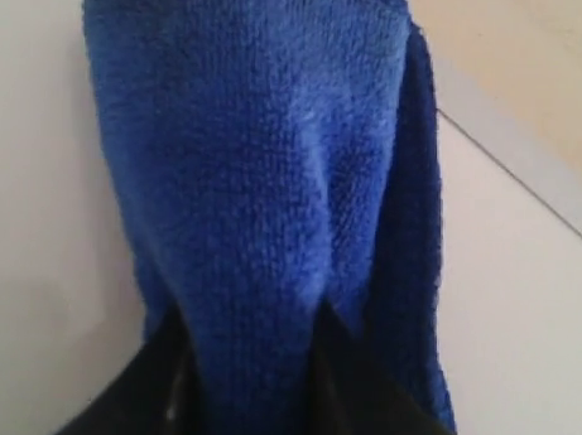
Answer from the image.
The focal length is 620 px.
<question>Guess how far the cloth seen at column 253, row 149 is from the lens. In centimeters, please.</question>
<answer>The depth is 9.2 centimeters.</answer>
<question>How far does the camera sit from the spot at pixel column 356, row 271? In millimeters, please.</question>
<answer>Somewhere near 115 millimeters.</answer>
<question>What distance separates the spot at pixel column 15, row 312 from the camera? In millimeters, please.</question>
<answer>124 millimeters from the camera.</answer>
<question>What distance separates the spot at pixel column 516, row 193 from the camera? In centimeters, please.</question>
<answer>18.0 centimeters.</answer>
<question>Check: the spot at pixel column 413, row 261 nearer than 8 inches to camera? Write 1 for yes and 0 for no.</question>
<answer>1</answer>
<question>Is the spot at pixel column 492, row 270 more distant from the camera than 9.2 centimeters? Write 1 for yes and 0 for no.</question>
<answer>1</answer>
